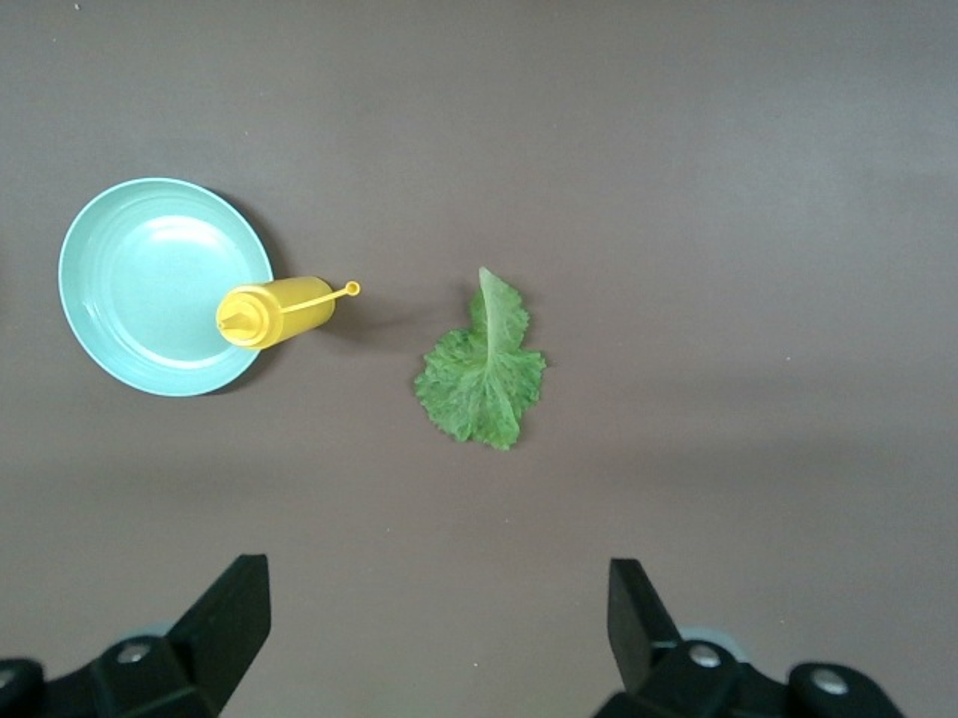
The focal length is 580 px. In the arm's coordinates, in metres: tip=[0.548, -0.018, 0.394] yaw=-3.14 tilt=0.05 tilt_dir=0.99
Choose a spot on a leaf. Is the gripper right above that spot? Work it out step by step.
Leaf: at (481, 380)
Where the gripper would land: (479, 359)
Gap right in the image ≈ 0.002 m
Gap up in the image ≈ -0.020 m
Image right, in the arm's axes = (cos(yaw), sin(yaw)) = (cos(-3.14), sin(-3.14)) = (-1.000, -0.002)
Image up, in the arm's axes = (-sin(yaw), cos(yaw)) = (0.002, -1.000)
Move = gap right * image right + gap up * image up = 0.002 * (-1.000, -0.002) + (-0.020) * (0.002, -1.000) = (-0.002, 0.020) m
Goal = tip + move = (0.548, -0.018) + (-0.002, 0.020) = (0.546, 0.002) m
Distance to move = sqrt((-0.002)^2 + 0.020^2) = 0.02010 m
Lined up (within 0.02 m)? 0.02010 >= 0.02, so no
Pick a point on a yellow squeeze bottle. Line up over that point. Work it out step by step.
Yellow squeeze bottle: at (258, 314)
Where the gripper would land: (479, 359)
Gap right in the image ≈ -0.149 m
Gap up in the image ≈ 0.054 m
Image right, in the arm's axes = (cos(yaw), sin(yaw)) = (cos(-3.14), sin(-3.14)) = (-1.000, -0.002)
Image up, in the arm's axes = (-sin(yaw), cos(yaw)) = (0.002, -1.000)
Move = gap right * image right + gap up * image up = -0.149 * (-1.000, -0.002) + 0.054 * (0.002, -1.000) = (0.149, -0.054) m
Goal = tip + move = (0.548, -0.018) + (0.149, -0.054) = (0.697, -0.072) m
Distance to move = sqrt(0.149^2 + (-0.054)^2) = 0.158 m
Already lined up (within 0.02 m)? 0.158 >= 0.02, so no
